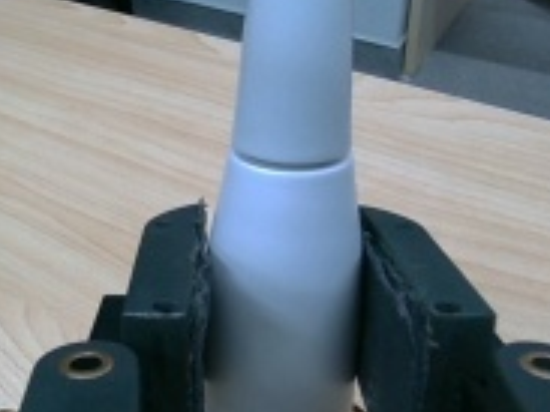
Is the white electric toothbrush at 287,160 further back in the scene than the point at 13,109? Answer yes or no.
No

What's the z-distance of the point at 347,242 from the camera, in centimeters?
The point at 347,242 sits about 9.1 centimeters away.

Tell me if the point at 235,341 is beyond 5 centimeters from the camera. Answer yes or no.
Yes

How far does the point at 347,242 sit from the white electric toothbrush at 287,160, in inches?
It's about 0.6 inches.

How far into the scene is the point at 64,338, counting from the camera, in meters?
Estimated at 0.261 meters.

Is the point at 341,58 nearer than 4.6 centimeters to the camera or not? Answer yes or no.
No

